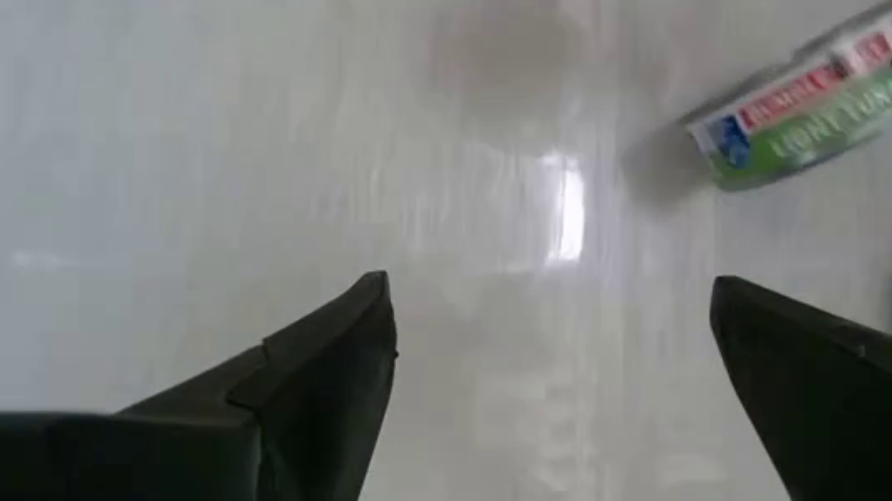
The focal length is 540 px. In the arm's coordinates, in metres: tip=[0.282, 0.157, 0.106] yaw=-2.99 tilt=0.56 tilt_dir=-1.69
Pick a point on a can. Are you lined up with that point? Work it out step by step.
Can: pixel (822, 101)
Where the gripper would land: (496, 300)
Offset right in the picture: about 0.093 m
Offset up in the picture: about 0.062 m
Picture right, in the arm's axes = (cos(yaw), sin(yaw)) = (cos(-2.99), sin(-2.99)) = (-0.989, -0.151)
Picture up, in the arm's axes = (-sin(yaw), cos(yaw)) = (0.151, -0.989)
Move = offset right * picture right + offset up * picture up = 0.093 * (-0.989, -0.151) + 0.062 * (0.151, -0.989) = (-0.083, -0.075) m
Goal = tip + move = (0.282, 0.157) + (-0.083, -0.075) = (0.199, 0.082) m
Distance to move = sqrt((-0.083)^2 + (-0.075)^2) = 0.112 m
Lined up (within 0.02 m)? 0.112 >= 0.02, so no
